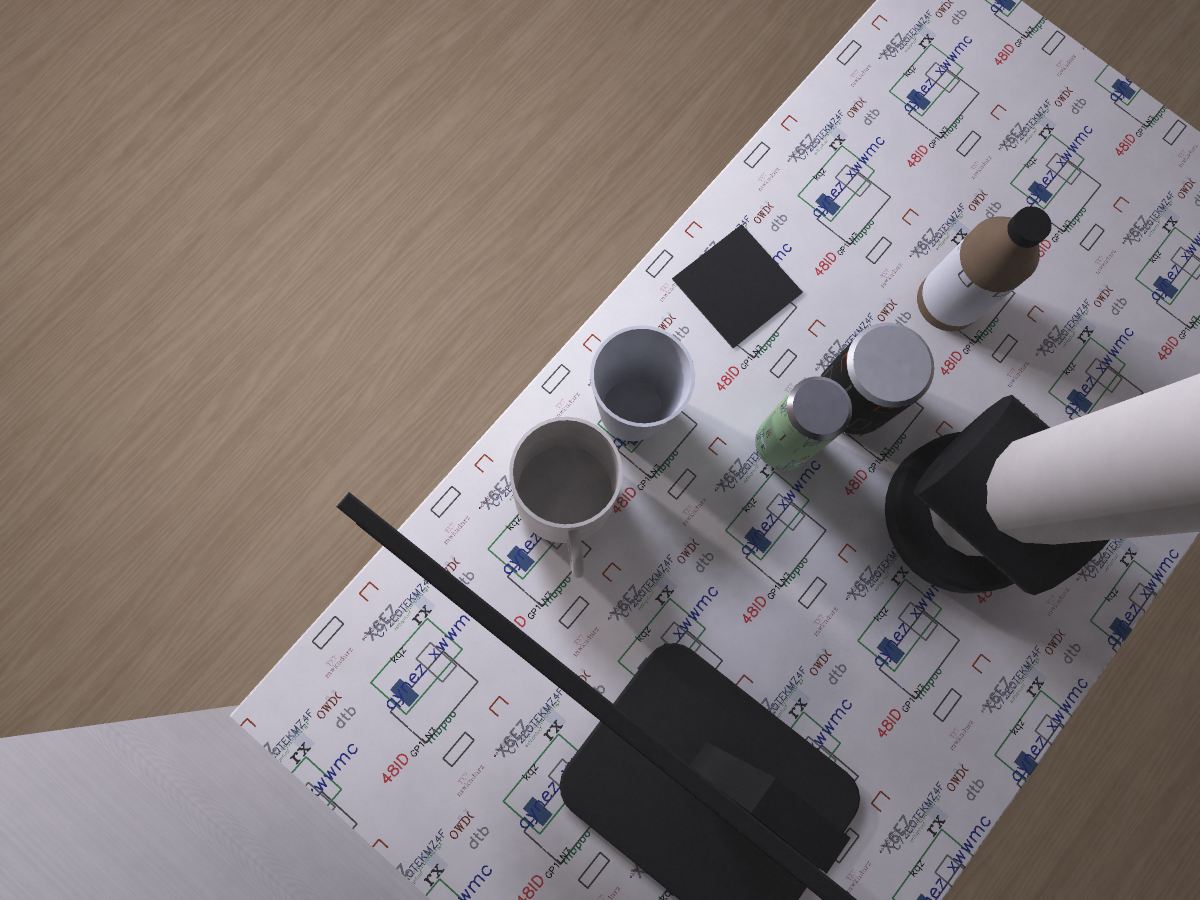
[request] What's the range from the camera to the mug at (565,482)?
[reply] It's roughly 0.899m from the lens.
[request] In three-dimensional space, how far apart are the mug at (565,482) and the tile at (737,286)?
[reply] 0.252m
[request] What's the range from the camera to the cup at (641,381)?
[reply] 0.922m or so.
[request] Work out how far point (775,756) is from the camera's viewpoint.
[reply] The camera is 0.852m from point (775,756).
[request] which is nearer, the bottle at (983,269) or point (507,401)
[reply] Pretty sure it's the bottle at (983,269).
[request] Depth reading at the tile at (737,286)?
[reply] Looks like 0.948m.
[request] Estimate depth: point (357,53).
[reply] Around 1.918m.
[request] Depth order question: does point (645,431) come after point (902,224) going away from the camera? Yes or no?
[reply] No.
